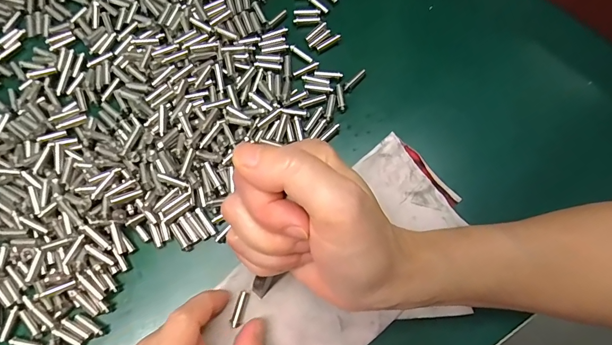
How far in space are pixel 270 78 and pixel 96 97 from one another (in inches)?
5.12

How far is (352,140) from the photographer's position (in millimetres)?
265

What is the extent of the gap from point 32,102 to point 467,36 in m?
0.39

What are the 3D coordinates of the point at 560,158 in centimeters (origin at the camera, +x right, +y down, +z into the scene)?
(24.9, -1.4, 37.1)

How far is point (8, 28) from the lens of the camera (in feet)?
0.96

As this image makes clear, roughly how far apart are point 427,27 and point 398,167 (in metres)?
0.26

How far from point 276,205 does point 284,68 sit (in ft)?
0.50

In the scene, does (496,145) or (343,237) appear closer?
(343,237)

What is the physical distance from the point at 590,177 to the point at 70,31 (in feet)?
1.55

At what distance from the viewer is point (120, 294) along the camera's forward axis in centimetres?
23.7

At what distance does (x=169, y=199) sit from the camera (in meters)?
0.24

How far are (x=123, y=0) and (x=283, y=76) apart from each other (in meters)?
0.15

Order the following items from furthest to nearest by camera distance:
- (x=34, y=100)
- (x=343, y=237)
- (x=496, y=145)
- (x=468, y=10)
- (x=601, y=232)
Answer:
(x=496, y=145) > (x=468, y=10) > (x=34, y=100) > (x=601, y=232) > (x=343, y=237)

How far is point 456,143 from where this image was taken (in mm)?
487

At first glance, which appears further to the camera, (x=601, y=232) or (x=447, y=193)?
(x=447, y=193)

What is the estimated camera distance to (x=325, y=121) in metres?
0.26

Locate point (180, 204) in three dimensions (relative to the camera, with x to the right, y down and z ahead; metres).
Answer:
(-0.082, 0.021, 0.244)

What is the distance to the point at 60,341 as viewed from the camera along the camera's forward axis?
0.22 meters

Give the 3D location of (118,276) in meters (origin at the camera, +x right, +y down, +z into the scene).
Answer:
(-0.121, 0.067, 0.239)

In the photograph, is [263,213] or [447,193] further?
[447,193]

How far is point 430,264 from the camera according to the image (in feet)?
0.56

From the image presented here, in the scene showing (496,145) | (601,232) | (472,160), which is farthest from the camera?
(472,160)

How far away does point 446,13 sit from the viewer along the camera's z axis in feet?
1.32
